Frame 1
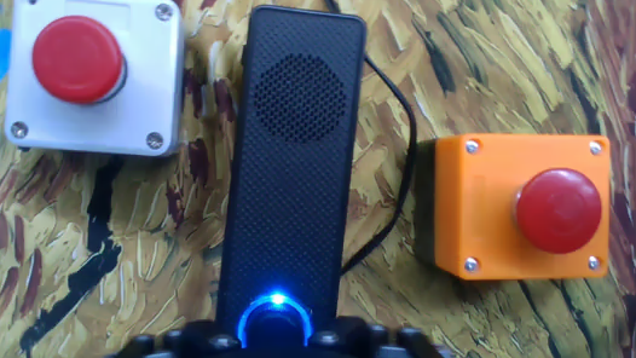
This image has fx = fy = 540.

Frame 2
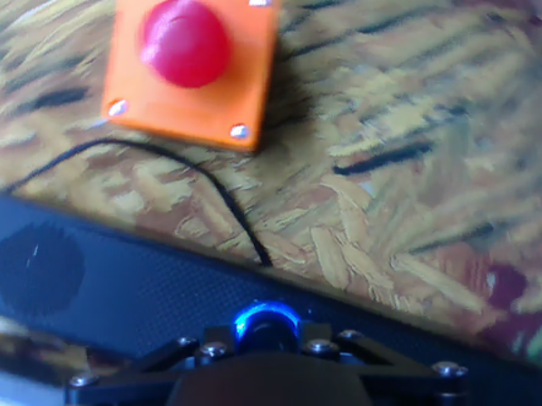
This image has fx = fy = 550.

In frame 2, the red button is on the left.
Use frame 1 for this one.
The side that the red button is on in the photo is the right.
